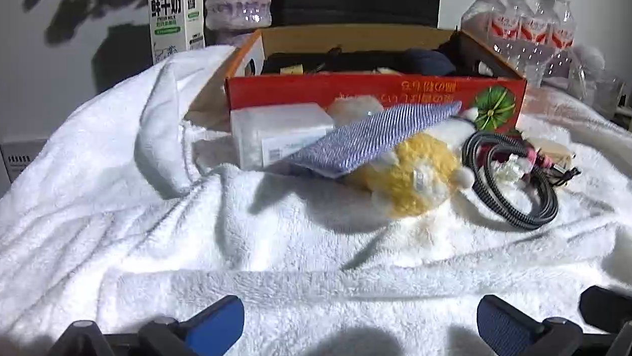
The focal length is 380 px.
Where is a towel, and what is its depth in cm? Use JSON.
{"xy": [114, 232], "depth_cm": 22.0}
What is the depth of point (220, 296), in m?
0.19
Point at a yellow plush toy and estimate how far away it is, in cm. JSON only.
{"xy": [411, 176], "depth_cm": 21.1}
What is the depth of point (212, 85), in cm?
44.0
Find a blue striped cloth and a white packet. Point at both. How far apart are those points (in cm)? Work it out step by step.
Blue striped cloth: at (366, 139), depth ≈ 21.6 cm
White packet: at (280, 134), depth ≈ 29.5 cm
Gap across the image ≈ 7.1 cm
Depth gap = 29.5 - 21.6 = 7.9 cm
Distance = √(gap across the image² + depth gap²) = √(7.1² + 7.9²) = 10.6 cm
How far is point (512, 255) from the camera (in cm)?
21.0
